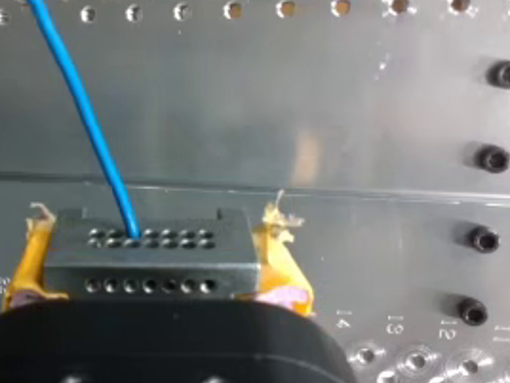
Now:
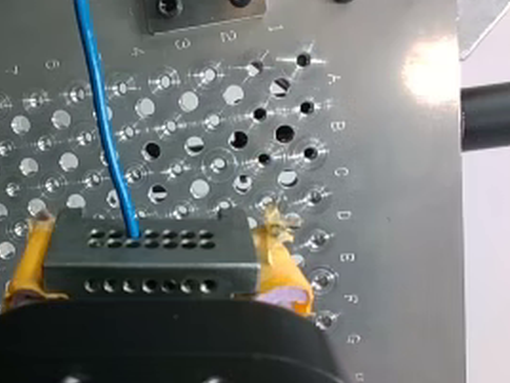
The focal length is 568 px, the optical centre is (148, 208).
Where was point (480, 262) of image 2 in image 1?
out of view
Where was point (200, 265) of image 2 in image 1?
moved
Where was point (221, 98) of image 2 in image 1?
out of view
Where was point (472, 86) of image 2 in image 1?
out of view
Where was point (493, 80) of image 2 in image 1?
out of view
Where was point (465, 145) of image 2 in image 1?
out of view
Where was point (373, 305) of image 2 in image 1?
out of view
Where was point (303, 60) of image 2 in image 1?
out of view
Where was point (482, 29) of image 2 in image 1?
out of view
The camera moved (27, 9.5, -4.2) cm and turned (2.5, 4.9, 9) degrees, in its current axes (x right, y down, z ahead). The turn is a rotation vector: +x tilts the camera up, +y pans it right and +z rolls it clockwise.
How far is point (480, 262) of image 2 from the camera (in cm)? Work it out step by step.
Same point in image 1: out of view, so can't triangulate
Depth by eye ≈ 28.6 cm
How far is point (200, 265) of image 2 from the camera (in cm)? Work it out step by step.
Same point in image 1: it moved, so can't triangulate
Depth by eye ≈ 10.8 cm
